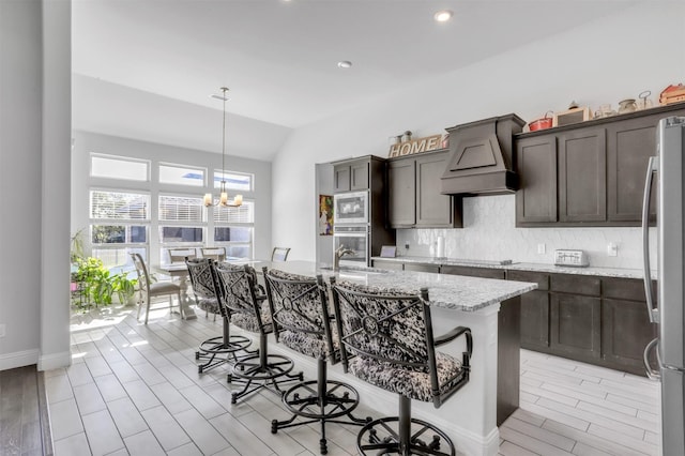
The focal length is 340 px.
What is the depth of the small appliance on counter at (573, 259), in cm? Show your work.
Edge pixels: (554, 257), (588, 258)
Physical span ≈ 37.5 cm
Apparent span = sqrt((588 - 554)^2 + (258 - 257)^2) = 34 px
Depth = focal length * physical span / apparent span = 340 * 37.5 / 34 = 375.0 cm
